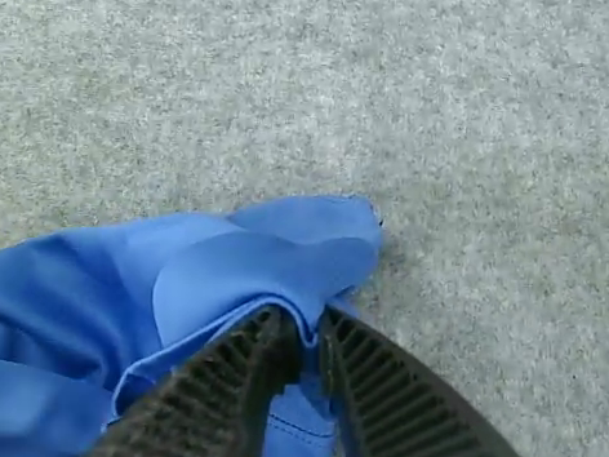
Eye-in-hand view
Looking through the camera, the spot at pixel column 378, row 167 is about 274 millimeters away.
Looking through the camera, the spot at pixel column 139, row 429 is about 90 millimeters away.
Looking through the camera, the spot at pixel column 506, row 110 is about 276 millimeters away.
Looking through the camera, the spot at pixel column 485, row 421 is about 90 millimeters away.
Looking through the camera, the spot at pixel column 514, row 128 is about 274 millimeters away.
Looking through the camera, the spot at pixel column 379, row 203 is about 270 millimeters away.
